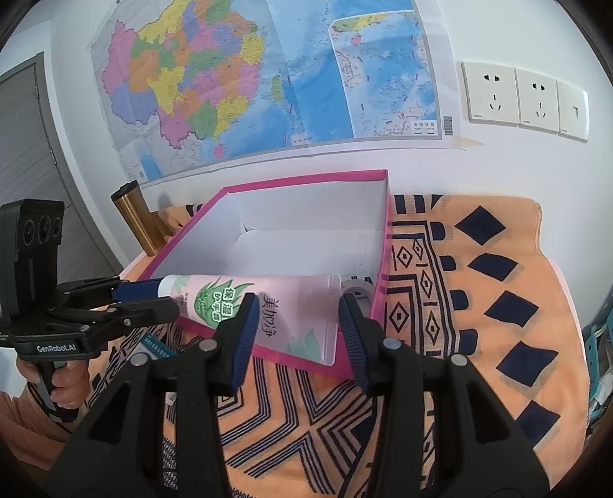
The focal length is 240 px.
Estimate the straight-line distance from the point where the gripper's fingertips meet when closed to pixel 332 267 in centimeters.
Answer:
21.0

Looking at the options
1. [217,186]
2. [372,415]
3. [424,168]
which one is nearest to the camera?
[372,415]

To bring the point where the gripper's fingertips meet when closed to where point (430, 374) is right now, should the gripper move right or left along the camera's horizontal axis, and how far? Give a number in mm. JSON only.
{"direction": "right", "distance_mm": 44}

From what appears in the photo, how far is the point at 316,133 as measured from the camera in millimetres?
342

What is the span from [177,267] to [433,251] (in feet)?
1.26

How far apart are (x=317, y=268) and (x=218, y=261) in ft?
0.61

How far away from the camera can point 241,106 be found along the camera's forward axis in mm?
359

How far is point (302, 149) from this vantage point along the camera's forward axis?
37.0 cm

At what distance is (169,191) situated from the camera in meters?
0.60

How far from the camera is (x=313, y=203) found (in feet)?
1.22

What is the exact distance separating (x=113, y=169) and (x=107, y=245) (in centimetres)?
74.9

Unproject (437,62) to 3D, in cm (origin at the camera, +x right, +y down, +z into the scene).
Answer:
(18.3, -23.1, 19.8)

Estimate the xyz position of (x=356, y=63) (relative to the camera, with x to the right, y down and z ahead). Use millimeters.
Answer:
(82, -242, 249)

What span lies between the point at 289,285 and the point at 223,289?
0.04m

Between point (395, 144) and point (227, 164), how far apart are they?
1.062 ft

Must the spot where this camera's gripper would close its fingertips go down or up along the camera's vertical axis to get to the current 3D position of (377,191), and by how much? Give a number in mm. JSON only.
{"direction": "up", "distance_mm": 105}

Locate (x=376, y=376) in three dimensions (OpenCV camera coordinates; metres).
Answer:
(0.026, 0.045, 0.065)

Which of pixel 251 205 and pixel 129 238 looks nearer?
pixel 251 205

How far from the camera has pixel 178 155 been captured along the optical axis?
496 millimetres

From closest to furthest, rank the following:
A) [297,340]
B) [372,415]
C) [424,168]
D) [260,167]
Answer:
1. [297,340]
2. [372,415]
3. [424,168]
4. [260,167]

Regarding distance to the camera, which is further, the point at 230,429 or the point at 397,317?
the point at 397,317

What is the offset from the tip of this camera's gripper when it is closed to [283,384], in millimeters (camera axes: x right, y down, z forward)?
(-16, 116, 87)

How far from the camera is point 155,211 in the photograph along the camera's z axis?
0.71m

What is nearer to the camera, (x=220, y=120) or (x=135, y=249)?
(x=220, y=120)

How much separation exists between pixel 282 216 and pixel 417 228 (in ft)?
0.75

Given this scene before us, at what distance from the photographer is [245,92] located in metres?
0.34

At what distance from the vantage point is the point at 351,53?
242 mm
